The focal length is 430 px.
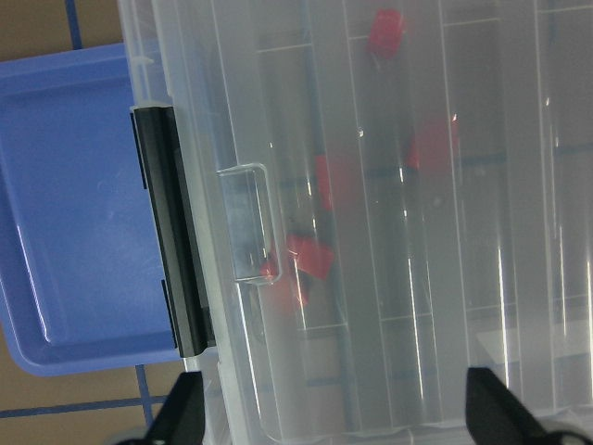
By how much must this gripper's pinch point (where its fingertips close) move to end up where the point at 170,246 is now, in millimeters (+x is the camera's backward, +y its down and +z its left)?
(-131, -43, 99)

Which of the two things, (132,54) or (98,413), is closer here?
(132,54)

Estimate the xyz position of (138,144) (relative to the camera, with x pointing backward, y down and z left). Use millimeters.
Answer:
(-284, -53, 106)

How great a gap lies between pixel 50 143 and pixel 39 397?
29.7cm

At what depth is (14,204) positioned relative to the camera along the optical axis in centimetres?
45.6

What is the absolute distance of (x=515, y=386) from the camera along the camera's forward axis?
300 mm

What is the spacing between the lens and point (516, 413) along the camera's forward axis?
114 mm

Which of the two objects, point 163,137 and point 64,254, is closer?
point 163,137

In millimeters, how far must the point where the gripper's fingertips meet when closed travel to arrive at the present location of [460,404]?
195

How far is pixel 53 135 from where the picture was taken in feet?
1.461

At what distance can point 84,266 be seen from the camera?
469 millimetres

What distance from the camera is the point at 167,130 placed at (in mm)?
282

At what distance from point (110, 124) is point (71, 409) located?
1.100ft

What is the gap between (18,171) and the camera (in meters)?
0.451

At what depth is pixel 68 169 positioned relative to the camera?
45.1cm

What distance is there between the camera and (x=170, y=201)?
0.288 m

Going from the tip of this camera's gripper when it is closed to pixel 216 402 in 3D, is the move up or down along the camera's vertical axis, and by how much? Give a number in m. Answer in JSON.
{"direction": "down", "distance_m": 0.076}

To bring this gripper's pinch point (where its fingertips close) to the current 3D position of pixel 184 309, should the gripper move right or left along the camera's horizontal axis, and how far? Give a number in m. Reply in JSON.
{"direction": "left", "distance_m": 0.092}

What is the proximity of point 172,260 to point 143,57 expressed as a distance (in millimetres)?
134

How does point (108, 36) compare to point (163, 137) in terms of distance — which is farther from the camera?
point (108, 36)

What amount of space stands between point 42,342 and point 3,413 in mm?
116

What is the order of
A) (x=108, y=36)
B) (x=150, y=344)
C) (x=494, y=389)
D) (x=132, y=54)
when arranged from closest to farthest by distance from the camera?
(x=494, y=389) → (x=132, y=54) → (x=108, y=36) → (x=150, y=344)

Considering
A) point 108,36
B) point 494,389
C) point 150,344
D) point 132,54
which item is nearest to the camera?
point 494,389

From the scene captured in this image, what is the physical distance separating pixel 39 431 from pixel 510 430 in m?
0.575

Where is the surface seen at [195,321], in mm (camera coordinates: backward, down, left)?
(-303, 68, 73)

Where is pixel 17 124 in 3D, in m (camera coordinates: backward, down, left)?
(-0.443, -0.103, 0.292)

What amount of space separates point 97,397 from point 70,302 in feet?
0.391
